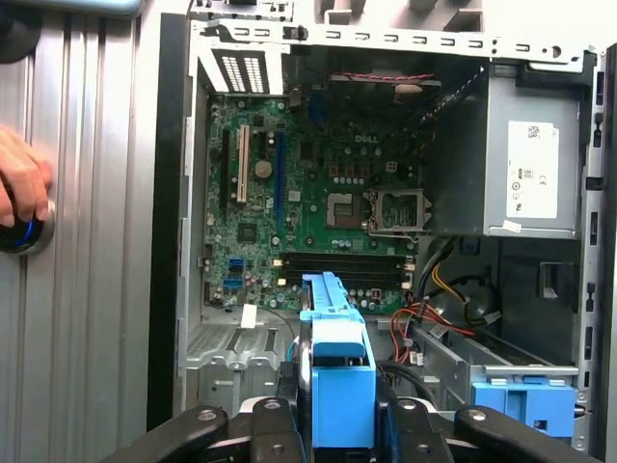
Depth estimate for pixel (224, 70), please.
37.3 cm
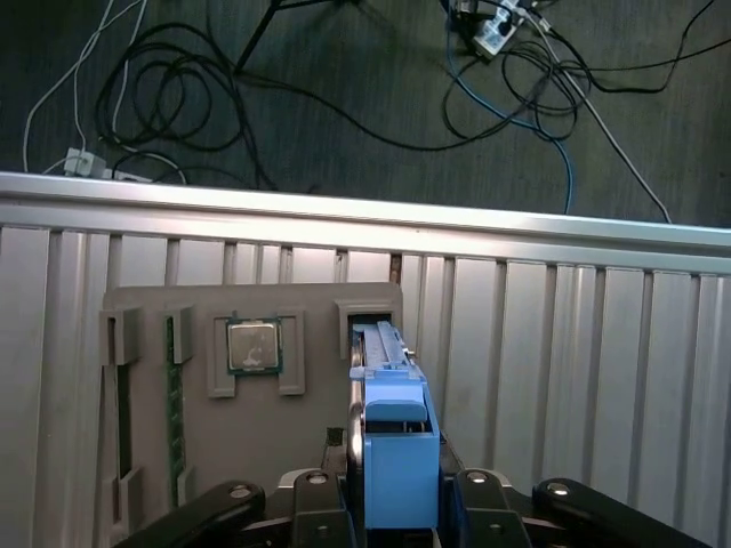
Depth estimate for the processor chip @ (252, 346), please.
30.5 cm
